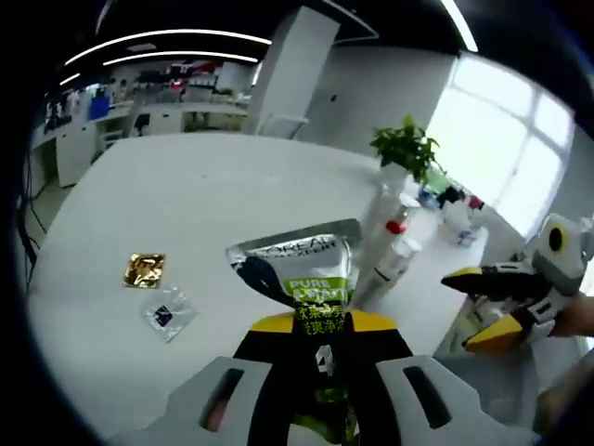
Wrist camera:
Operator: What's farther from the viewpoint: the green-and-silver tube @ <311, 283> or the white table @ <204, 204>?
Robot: The white table
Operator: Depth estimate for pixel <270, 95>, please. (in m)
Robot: 2.116 metres
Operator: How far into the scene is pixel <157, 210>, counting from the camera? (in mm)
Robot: 300 millimetres
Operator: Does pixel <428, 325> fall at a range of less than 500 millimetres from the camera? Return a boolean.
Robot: True
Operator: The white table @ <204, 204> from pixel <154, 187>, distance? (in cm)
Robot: 16.6 centimetres
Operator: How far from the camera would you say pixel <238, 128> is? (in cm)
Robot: 369.7 centimetres
